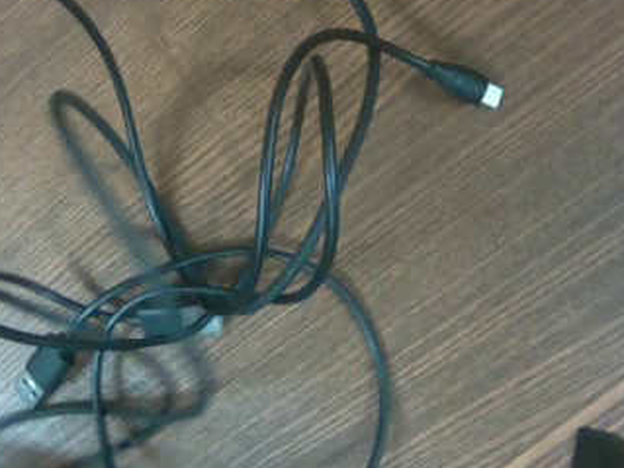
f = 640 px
Euclidean the surface at (x=576, y=353)–the surface at (x=94, y=93) ... 19.7cm
camera depth of the surface at (x=419, y=114) ... 22.3cm
the surface at (x=419, y=114) to the surface at (x=257, y=318) dist ... 9.1cm
the surface at (x=533, y=445) / the surface at (x=394, y=263) distance ... 7.3cm
the surface at (x=533, y=445) distance to camera ... 20.9cm
estimated depth of the surface at (x=257, y=318) ... 22.6cm
